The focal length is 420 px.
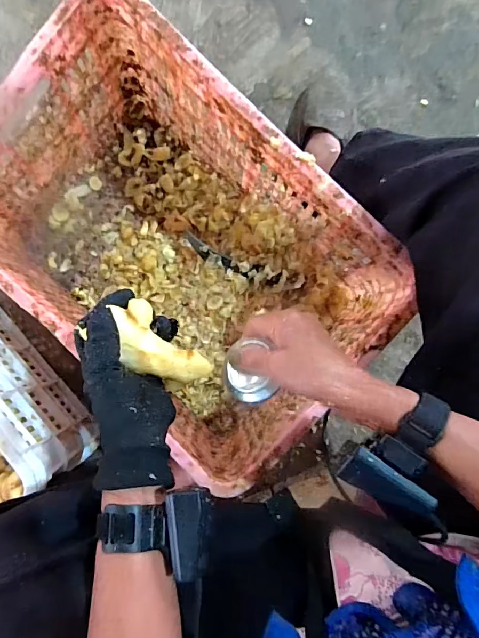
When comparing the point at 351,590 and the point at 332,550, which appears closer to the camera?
the point at 351,590

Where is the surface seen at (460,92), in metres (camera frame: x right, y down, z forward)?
(0.366, -0.376, 0.801)

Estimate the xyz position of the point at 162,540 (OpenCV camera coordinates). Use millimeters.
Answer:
(-64, 181, 320)

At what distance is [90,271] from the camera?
0.729 metres

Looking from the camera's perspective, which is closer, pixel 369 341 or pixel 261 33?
pixel 369 341

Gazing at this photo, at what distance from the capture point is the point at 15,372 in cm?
61.2

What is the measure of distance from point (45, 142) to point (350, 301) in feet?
1.667

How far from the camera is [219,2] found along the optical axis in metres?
0.780

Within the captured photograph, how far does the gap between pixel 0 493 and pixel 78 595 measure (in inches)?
9.58

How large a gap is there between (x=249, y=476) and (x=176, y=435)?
0.321ft

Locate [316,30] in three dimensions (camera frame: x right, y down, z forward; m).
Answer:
(0.123, -0.484, 0.788)

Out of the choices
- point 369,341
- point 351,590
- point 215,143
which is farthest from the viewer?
point 215,143

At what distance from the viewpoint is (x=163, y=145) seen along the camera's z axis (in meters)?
0.741

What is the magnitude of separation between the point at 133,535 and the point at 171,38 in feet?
1.693

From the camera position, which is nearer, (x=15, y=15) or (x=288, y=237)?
(x=288, y=237)

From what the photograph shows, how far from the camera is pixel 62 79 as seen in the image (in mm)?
538

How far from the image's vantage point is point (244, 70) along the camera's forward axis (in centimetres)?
77.5

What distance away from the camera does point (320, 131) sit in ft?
2.324

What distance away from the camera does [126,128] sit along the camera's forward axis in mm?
736

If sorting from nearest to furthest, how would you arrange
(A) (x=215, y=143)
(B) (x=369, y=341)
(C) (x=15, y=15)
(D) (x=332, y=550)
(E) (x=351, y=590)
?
(E) (x=351, y=590)
(D) (x=332, y=550)
(B) (x=369, y=341)
(A) (x=215, y=143)
(C) (x=15, y=15)

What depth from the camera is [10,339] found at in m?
0.703

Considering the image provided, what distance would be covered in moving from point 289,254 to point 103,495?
0.433 meters

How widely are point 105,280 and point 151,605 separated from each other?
21.17 inches
